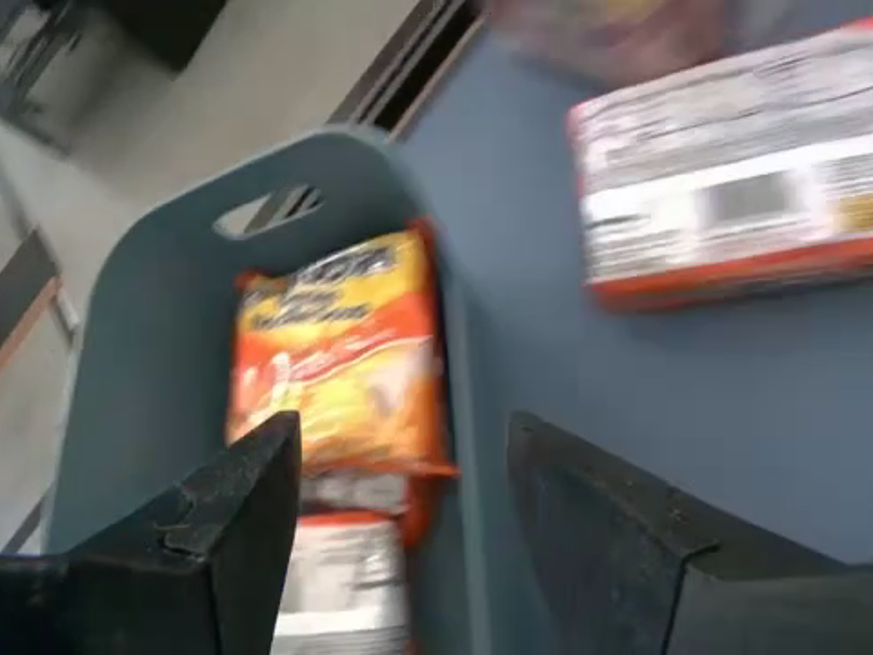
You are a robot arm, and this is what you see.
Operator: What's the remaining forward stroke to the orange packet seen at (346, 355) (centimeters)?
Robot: 14.8
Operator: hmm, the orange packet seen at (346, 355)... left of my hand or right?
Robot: left
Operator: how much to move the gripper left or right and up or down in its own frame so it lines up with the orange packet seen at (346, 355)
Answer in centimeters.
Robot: 1.3 left, 4.4 down
